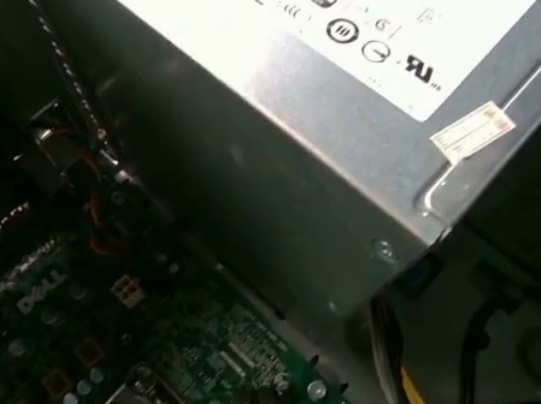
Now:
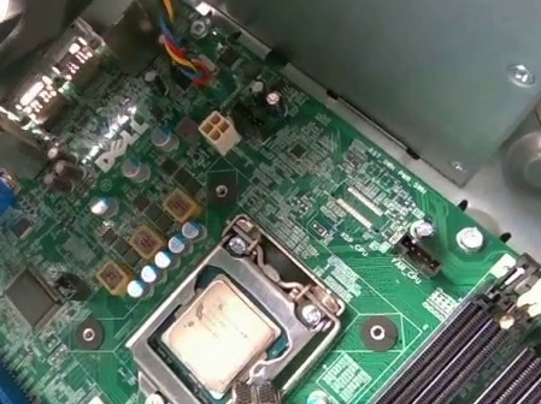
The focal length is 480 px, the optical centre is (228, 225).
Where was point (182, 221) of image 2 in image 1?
[90, 366]
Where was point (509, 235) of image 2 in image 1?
[346, 385]
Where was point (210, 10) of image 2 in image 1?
[127, 177]
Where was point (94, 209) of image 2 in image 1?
[11, 349]
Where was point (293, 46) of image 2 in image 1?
[192, 219]
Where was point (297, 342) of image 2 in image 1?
out of view
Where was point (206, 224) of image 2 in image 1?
[111, 369]
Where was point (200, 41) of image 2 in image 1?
[117, 208]
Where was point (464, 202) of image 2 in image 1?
[316, 357]
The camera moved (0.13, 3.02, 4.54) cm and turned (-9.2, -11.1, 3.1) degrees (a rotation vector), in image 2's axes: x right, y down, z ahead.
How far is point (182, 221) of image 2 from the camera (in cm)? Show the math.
Match in image 1: (90, 366)
Lens distortion: small
Without the rotation = (90, 366) rotated by (9.2, 11.1, -3.1) degrees = (195, 286)
Shift in y = 286 - 221 = 65 px
Pixels from centre = 286 - 225 = 61 px
Depth = (focal length * move down - pixels from centre * move ahead) / shift = (480 * 3.02 - 61 * 4.54) / 65 = (1449.6 - 276.94) / 65 = 1172.66 / 65 = 18.0 cm
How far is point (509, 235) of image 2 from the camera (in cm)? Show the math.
Match in image 1: (346, 385)
Lens distortion: small
Without the rotation = (346, 385) rotated by (9.2, 11.1, -3.1) degrees = (451, 302)
Shift in y = 302 - 235 = 67 px
Pixels from centre = 302 - 225 = 77 px
Depth = (focal length * move down - pixels from centre * move ahead) / shift = (480 * 3.02 - 77 * 4.54) / 67 = (1449.6 - 349.58) / 67 = 1100.02 / 67 = 16.4 cm
